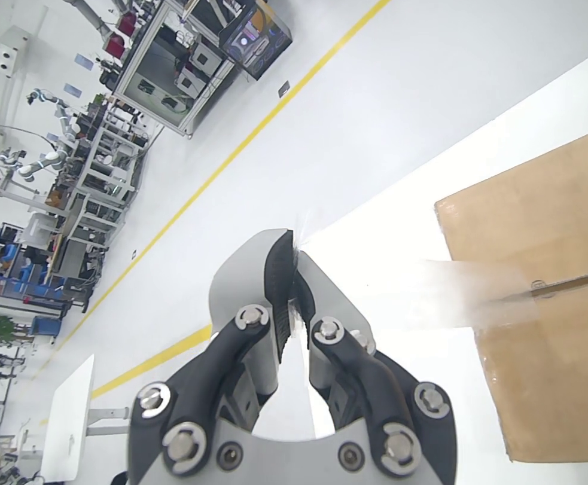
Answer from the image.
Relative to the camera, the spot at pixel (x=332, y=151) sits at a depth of 1.6 metres.
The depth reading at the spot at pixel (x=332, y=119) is 1.7 metres.
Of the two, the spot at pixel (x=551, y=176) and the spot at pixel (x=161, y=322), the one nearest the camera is the spot at pixel (x=551, y=176).
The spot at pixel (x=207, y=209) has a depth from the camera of 2.4 metres.
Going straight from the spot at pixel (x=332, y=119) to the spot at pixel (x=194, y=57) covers 1.9 metres.
